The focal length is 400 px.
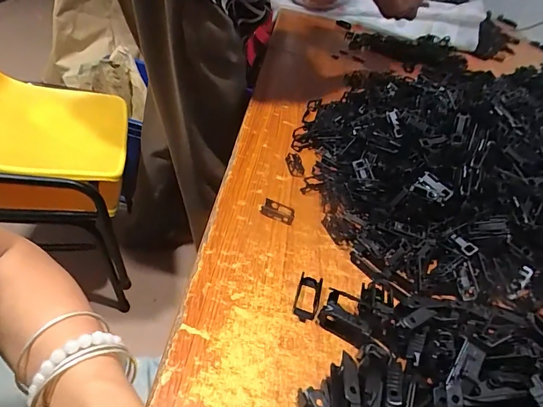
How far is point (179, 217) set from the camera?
1.054 m

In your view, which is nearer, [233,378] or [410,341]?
[233,378]

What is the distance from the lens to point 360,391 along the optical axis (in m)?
0.300

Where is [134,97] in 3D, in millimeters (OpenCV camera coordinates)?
(-464, -357, 1341)

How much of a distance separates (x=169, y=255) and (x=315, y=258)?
2.466 ft

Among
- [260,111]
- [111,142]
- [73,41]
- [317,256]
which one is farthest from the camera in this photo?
[73,41]

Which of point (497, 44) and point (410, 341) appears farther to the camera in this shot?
point (497, 44)

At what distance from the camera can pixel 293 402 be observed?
0.318m

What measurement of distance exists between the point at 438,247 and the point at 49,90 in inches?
34.84

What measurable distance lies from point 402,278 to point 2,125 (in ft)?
2.576

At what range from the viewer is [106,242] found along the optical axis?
31.89 inches

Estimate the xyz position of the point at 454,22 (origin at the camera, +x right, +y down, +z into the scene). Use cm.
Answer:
(52.2, -51.8, 117.2)

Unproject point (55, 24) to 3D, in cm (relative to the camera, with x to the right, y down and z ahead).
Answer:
(-74.0, -61.5, 134.8)

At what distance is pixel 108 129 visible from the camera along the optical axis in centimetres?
87.5

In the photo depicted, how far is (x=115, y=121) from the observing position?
2.916 ft

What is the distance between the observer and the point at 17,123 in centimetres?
79.4

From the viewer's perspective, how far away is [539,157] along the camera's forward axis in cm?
50.9

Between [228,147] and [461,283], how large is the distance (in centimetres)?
48.9

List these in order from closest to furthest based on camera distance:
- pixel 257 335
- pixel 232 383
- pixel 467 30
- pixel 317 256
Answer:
1. pixel 232 383
2. pixel 257 335
3. pixel 317 256
4. pixel 467 30

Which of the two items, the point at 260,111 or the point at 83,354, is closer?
the point at 83,354

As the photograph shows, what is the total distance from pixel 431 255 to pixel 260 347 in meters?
0.233

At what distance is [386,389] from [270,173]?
31.1 cm

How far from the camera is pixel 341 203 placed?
0.517m
